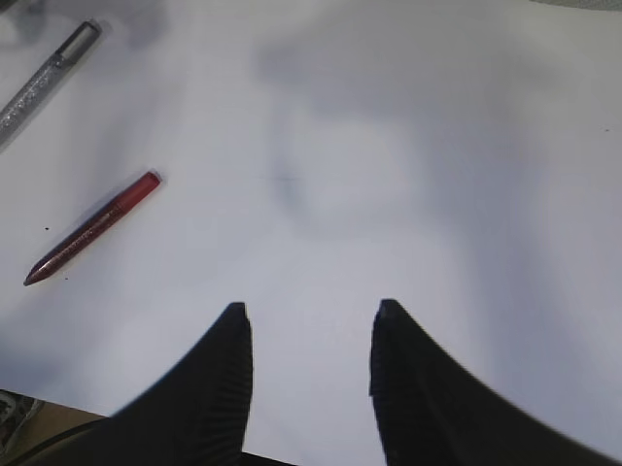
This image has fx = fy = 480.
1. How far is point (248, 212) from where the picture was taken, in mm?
348 mm
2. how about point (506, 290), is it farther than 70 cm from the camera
no
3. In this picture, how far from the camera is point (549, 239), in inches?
12.6 in
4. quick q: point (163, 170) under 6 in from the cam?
no
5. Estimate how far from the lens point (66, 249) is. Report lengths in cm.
35.6 cm
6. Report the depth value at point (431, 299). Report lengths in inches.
13.2 in
